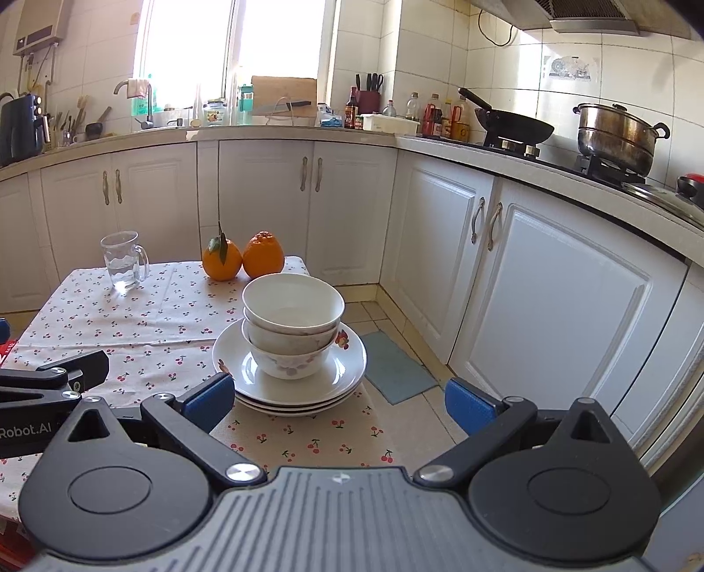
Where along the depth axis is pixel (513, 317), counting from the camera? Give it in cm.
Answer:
Estimated at 80.5 cm.
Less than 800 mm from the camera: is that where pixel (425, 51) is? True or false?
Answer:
false
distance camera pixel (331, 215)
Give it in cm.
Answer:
Somewhere near 138.6 cm.
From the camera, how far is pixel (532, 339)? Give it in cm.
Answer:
About 74.0 cm.
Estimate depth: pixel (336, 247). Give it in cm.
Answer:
About 147.4 cm.
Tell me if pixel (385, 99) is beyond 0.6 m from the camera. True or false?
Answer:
true
